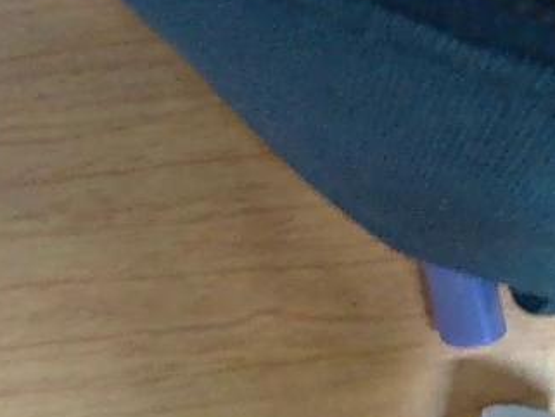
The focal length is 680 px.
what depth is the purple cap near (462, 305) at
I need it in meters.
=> Looks like 0.113 m.
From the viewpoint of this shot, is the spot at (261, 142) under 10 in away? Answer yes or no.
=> Yes.
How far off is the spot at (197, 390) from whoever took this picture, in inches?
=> The camera is 4.9 in from the spot at (197, 390).
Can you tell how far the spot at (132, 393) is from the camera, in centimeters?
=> The camera is 12.5 cm from the spot at (132, 393).
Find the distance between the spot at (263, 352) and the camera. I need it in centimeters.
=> The spot at (263, 352) sits about 12.3 cm away.
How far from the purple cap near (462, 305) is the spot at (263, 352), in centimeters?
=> Approximately 3.7 cm.
